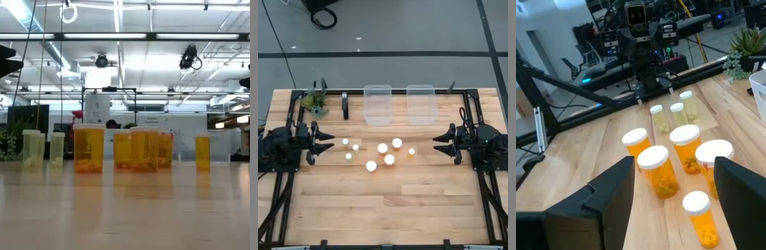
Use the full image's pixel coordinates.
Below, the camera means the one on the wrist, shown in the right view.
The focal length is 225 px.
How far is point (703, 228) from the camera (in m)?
0.230
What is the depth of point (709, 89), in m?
0.628
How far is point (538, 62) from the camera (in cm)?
420.0
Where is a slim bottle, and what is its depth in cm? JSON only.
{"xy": [699, 215], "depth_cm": 21.8}
